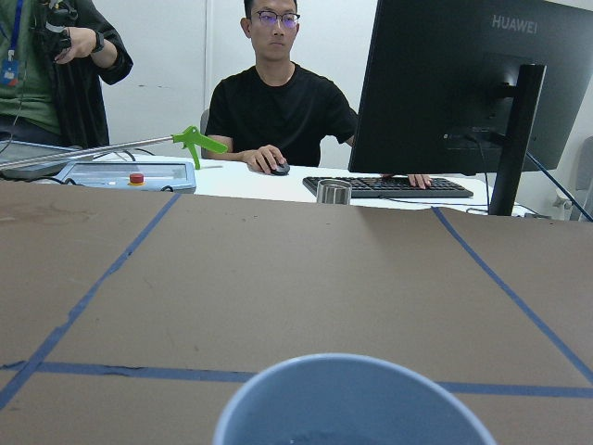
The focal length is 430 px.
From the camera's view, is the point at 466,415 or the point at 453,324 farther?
the point at 453,324

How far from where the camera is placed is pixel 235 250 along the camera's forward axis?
48.4 cm

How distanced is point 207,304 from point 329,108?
46.29 inches

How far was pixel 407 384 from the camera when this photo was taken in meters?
0.15

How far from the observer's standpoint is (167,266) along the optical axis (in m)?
0.43

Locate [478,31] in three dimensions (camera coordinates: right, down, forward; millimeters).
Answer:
(296, -310, 700)

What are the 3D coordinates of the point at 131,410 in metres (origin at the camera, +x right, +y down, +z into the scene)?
(-0.099, 0.113, 0.255)

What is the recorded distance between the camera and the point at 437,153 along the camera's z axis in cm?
77.2

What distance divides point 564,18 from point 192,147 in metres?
0.90

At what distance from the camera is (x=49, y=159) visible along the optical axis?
0.99m

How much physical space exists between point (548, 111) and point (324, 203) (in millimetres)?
507

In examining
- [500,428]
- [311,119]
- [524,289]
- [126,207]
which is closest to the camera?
[500,428]

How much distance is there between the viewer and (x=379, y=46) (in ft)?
2.14

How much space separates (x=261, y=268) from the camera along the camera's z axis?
1.466 ft

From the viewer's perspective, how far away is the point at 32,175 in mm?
971

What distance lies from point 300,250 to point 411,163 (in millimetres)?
358

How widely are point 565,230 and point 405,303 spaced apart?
40.0 cm

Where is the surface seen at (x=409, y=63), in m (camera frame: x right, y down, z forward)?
(0.177, -0.250, 0.681)

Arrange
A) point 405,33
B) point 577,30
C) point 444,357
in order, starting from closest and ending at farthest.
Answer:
point 444,357, point 405,33, point 577,30

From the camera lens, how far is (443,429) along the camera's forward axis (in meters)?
0.14

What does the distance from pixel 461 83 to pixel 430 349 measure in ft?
1.78

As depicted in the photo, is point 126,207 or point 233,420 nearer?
point 233,420

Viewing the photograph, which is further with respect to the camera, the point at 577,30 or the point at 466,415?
the point at 577,30
